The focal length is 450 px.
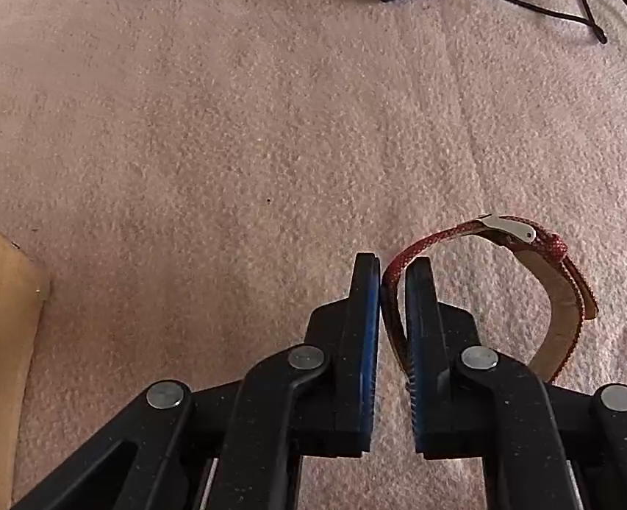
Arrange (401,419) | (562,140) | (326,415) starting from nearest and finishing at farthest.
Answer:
(326,415) → (401,419) → (562,140)

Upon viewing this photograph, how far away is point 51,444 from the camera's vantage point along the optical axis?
136 mm

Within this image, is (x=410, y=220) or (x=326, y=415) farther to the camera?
(x=410, y=220)

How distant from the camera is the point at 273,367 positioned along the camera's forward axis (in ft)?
0.280

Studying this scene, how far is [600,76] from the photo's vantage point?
0.210m

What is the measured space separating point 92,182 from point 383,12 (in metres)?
0.171

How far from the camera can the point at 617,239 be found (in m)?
0.172

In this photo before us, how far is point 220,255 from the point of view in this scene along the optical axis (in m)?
0.166

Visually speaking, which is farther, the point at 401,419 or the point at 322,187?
the point at 322,187

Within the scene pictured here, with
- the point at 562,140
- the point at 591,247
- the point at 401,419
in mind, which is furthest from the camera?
the point at 562,140

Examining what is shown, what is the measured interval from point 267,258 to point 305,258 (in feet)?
0.045

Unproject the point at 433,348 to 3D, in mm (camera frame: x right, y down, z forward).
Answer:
(23, 19, 87)

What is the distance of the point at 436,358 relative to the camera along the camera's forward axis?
8.5 cm

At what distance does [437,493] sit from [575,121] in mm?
186

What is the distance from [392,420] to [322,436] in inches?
3.07

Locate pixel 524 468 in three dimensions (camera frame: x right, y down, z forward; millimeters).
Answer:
(29, 33, 57)

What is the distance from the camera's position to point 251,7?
0.214 meters

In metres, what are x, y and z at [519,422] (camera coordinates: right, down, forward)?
(0.032, 0.029, 0.065)

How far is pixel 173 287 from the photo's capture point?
161 mm

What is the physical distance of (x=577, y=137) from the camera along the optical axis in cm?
19.3

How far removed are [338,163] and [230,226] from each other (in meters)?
0.051

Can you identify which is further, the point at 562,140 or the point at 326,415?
the point at 562,140
